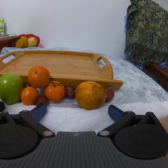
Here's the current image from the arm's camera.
What is the true 3D distance from the red dates @ (69,91) to the surface at (51,95)? Use cm. Answer: Approximately 3.6 cm.
For this image, is the surface at (82,106) less than 10 cm away from the camera? Reply YES or NO. Answer: NO.
How far back from the lens is the red dates @ (69,91)? Use cm. Answer: Approximately 17.9 cm.
Between the surface at (86,49) and the surface at (51,95), which is further from where the shot was taken? Answer: The surface at (86,49).
Which is nearest the camera out of the surface at (85,53) and the surface at (95,44)? Answer: The surface at (85,53).
What is the Euclidean distance between the surface at (145,138) and the surface at (85,53)? Use cm. Answer: Approximately 40.5 cm.
At what distance from the camera does the surface at (31,69) appear? Use cm. Answer: Approximately 15.4 cm.
